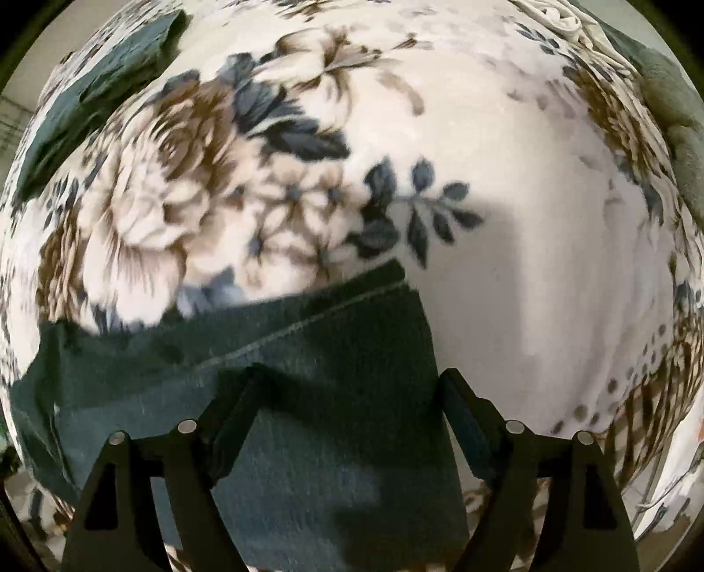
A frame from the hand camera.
i need the depth for the dark denim pants near (317,383)
No need to be exact.
=> 14 centimeters.
i need the depth for pixel (474,167)
No need to be exact.
=> 17 centimeters.
i need the depth for the floral blanket near (506,176)
No need to be exact.
=> 17 centimeters.
i need the depth for pixel (525,370)
No need to be exact.
=> 16 centimeters.
i need the depth for pixel (534,148)
No need to be exact.
=> 17 centimeters.
i need the depth for pixel (385,432)
No need to be exact.
=> 13 centimeters.
Give me the range from the camera to pixel (492,341). No need to be exact.
=> 17 centimeters.
